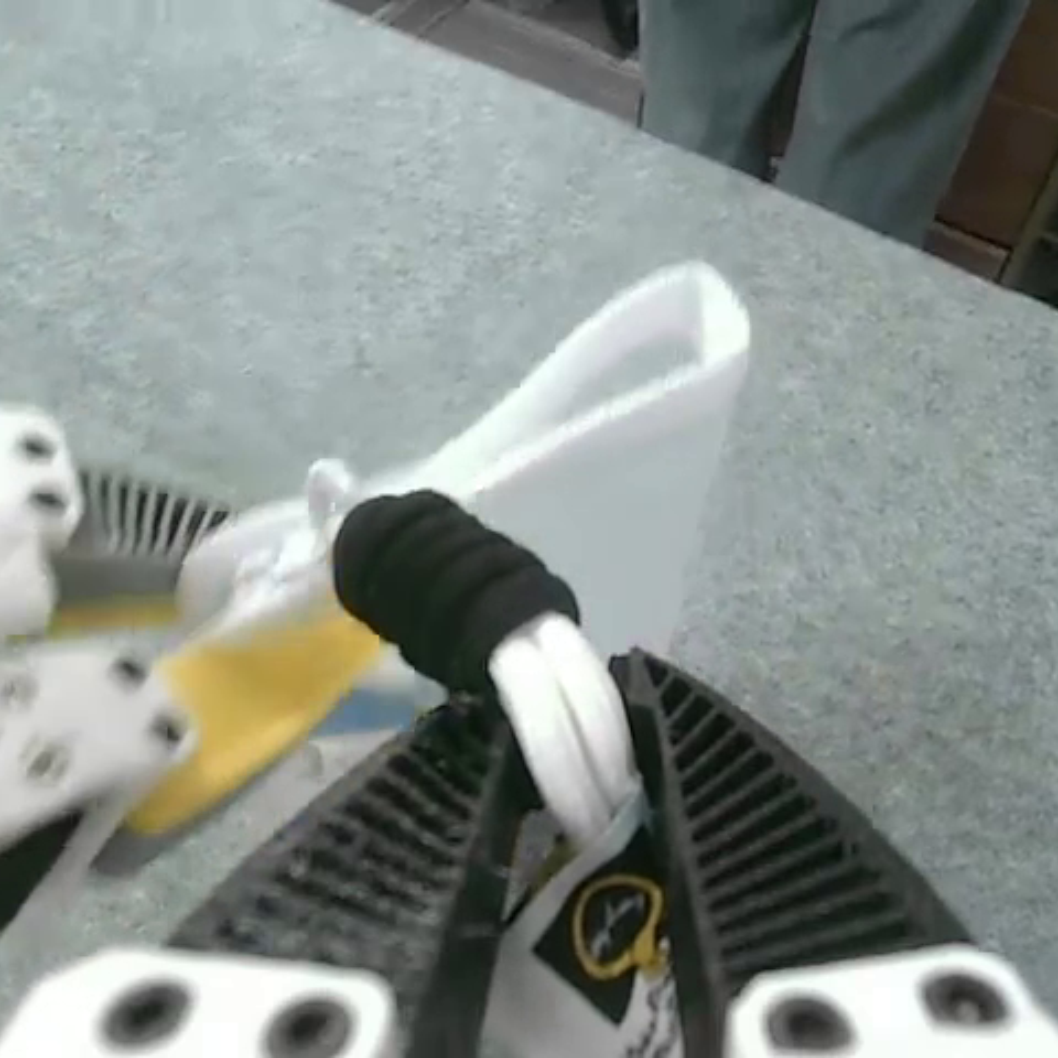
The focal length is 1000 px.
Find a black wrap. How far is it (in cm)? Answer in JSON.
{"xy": [452, 583], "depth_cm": 12.1}
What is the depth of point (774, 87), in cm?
89.9
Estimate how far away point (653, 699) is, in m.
0.119
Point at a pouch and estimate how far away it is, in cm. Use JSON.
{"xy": [620, 430], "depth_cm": 16.8}
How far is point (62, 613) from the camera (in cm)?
15.7
